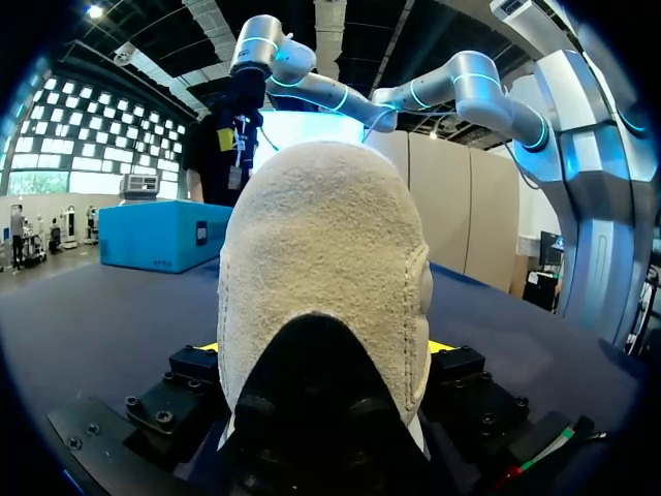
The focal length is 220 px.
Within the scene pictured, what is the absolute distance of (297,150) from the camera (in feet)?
0.21

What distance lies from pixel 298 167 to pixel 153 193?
3.38 metres

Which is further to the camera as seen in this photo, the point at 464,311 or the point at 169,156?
the point at 169,156

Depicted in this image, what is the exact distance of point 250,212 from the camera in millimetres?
66

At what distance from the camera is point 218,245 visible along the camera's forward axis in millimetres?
543

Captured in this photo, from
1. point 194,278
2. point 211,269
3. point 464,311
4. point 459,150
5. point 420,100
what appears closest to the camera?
point 464,311

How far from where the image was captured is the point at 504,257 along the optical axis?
211.6 centimetres

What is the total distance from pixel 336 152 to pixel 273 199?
25 millimetres

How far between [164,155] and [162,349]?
7239mm

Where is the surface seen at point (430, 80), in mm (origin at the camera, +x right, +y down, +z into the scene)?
(268, -456, 394)

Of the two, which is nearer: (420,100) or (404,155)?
(420,100)

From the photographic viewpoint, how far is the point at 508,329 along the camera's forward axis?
0.19 m

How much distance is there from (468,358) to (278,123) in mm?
1927

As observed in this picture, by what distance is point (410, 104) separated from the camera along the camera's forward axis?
0.52m

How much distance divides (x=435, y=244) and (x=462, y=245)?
0.36m

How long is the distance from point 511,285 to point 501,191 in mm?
1237

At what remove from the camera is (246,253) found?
6.4 centimetres

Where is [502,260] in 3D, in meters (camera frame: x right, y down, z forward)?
(2.200, 0.102, 2.124)

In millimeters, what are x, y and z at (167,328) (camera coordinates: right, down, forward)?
(-161, 75, 166)

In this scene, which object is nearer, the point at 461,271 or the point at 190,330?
the point at 190,330

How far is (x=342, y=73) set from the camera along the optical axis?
3.83 m

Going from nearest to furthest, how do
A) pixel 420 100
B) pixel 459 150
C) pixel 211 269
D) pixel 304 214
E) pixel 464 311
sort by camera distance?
pixel 304 214
pixel 464 311
pixel 211 269
pixel 420 100
pixel 459 150

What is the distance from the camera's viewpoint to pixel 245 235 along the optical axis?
0.07 m
